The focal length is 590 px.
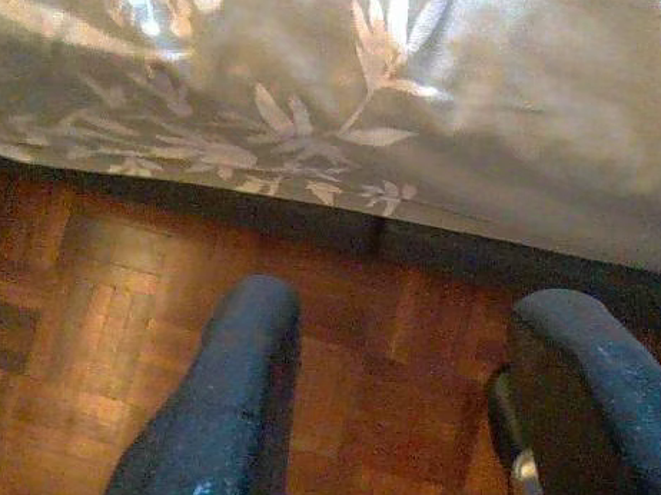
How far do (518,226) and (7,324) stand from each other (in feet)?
2.064

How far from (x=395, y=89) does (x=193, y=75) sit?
3.98 inches

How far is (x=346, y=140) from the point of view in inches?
11.93

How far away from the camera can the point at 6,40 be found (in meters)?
0.309

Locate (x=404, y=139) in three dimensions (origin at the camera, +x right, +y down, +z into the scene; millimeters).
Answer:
(38, -54, 292)

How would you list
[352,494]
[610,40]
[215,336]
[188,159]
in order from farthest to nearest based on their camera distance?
[352,494], [188,159], [610,40], [215,336]

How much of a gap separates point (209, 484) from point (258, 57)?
0.254 m

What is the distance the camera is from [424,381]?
0.668 metres

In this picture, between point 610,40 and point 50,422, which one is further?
point 50,422

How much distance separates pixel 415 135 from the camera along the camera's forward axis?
0.288m

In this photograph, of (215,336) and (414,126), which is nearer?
(215,336)

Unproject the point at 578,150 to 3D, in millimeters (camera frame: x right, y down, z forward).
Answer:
(121, -47, 273)

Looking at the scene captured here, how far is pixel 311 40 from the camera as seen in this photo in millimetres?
273

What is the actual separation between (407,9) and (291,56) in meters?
0.058

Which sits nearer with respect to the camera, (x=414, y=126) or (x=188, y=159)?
(x=414, y=126)

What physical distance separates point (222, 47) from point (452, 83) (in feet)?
0.365

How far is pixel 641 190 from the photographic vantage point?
0.280m

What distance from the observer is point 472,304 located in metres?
0.674

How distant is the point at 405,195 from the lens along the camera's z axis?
363mm

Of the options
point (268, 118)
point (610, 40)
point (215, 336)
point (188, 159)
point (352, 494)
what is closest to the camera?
point (215, 336)

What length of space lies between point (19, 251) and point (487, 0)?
0.655 m

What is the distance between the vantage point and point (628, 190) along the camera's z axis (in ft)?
0.925

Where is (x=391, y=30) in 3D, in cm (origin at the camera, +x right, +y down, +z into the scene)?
(2.8, -9.9, 26.6)
